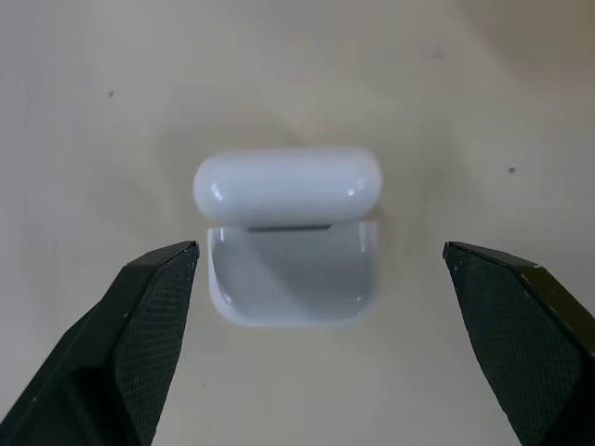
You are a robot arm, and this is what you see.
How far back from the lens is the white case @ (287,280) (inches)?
4.4 inches.

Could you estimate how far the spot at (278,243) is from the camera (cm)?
11.3 centimeters.

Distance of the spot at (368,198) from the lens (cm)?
10.2 centimeters.

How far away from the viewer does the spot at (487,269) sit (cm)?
8.1 centimeters.

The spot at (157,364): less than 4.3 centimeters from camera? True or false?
False.

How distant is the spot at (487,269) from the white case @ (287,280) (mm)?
56 millimeters.

